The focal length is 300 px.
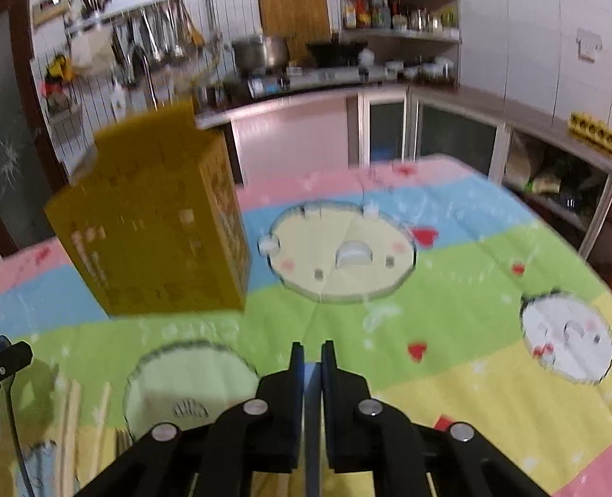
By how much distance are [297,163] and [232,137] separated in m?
0.35

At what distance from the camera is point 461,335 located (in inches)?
7.48

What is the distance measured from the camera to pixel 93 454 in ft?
0.45

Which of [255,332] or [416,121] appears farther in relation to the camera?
[416,121]

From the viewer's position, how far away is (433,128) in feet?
4.32

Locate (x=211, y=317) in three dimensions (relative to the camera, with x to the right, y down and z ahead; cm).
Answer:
(-8.1, 5.8, 24.2)

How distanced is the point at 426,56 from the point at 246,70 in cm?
128.8

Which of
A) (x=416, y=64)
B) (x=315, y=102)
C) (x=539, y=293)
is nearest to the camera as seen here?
(x=539, y=293)

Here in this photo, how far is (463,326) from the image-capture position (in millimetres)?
195

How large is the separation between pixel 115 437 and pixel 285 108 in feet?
3.92

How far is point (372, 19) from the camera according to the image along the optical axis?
4.695 ft

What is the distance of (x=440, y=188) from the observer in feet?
1.16

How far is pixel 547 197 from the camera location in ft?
3.07

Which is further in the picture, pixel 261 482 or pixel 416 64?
pixel 416 64

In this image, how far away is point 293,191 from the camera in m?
0.38

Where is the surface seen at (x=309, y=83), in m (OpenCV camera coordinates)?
(0.014, -0.702, 1.129)

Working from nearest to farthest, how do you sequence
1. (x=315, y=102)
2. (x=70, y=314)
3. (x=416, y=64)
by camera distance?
(x=70, y=314)
(x=315, y=102)
(x=416, y=64)

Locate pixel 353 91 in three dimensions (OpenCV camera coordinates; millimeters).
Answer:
(207, -698, 1182)

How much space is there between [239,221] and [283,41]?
120.6cm

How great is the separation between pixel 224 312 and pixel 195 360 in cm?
5.2

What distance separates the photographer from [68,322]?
24.2 centimetres

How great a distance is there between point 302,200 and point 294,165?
990 mm

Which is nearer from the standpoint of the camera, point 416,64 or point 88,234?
point 88,234
